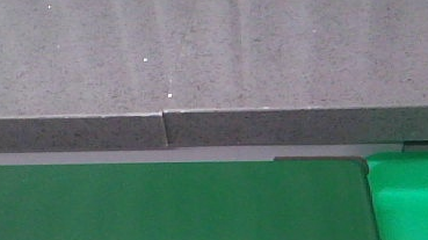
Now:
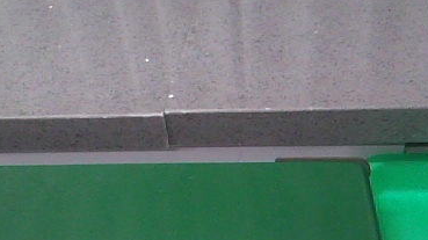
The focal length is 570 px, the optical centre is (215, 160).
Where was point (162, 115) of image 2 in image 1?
[161, 114]
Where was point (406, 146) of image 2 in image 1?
[404, 145]
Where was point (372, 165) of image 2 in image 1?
[371, 163]
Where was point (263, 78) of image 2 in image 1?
[262, 77]
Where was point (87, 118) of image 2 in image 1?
[86, 118]
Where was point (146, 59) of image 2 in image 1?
[145, 59]
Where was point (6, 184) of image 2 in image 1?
[5, 184]
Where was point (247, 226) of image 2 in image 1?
[246, 225]
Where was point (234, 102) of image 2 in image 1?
[233, 101]
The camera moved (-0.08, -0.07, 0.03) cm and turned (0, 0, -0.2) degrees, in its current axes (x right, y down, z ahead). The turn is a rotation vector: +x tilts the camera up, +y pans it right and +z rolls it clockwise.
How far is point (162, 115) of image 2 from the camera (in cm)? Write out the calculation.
Match in image 1: (161, 114)
Lens distortion: small
With the camera's turn undone = (161, 114) rotated by (0, 0, 0.2) degrees = (161, 114)
Parallax in x = 161 - 162 = -1 px, too small to triangulate
Depth ≈ 52.9 cm
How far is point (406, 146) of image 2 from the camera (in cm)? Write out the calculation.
Match in image 1: (404, 145)
Lens distortion: small
With the camera's turn undone = (404, 145) rotated by (0, 0, 0.2) degrees = (404, 146)
Parallax in x = 404 - 406 = -2 px, too small to triangulate
Depth ≈ 54.0 cm
